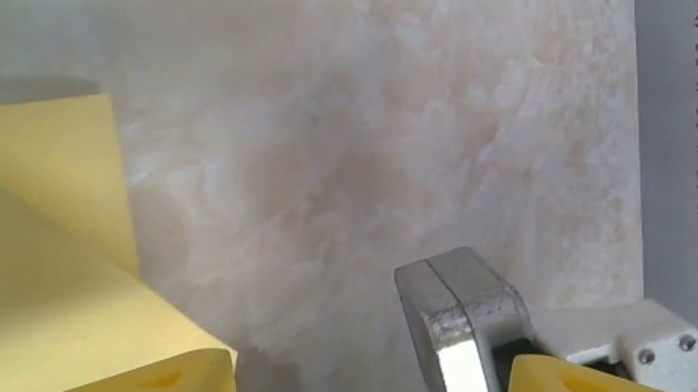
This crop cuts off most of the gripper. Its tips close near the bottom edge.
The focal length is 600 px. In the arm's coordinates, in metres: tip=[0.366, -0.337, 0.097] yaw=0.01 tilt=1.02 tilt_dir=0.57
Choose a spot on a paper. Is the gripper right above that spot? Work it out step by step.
Paper: at (0, 248)
Spot straight below the gripper: (98, 309)
Gap right in the picture ≈ -0.022 m
Gap up in the picture ≈ 0.016 m
Picture right, in the arm's axes = (cos(yaw), sin(yaw)) = (cos(0.01), sin(0.01)) = (1.000, 0.010)
Picture up, in the arm's axes = (-sin(yaw), cos(yaw)) = (-0.010, 1.000)
Move = gap right × picture right + gap up × picture up = -0.022 × (1.000, 0.010) + 0.016 × (-0.010, 1.000) = (-0.022, 0.016) m
Target = tip + move = (0.366, -0.337) + (-0.022, 0.016) = (0.344, -0.321) m
Distance to move = √((-0.022)² + 0.016²) = 0.027 m
Lined up (within 0.02 m)? 0.027 ≥ 0.02, so no
